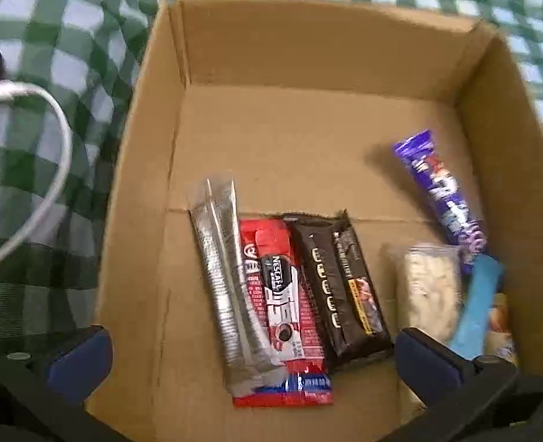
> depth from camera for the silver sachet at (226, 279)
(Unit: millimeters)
Depth: 305 mm.
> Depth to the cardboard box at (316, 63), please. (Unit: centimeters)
The cardboard box at (316, 63) sits about 36.5 cm away.
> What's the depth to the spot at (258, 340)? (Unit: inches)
About 11.2 in from the camera.
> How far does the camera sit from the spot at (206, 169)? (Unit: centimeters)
Roughly 35.3 cm from the viewpoint.
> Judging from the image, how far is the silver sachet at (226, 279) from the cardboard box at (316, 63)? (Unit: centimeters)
20.3 cm
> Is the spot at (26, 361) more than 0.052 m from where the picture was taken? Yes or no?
Yes
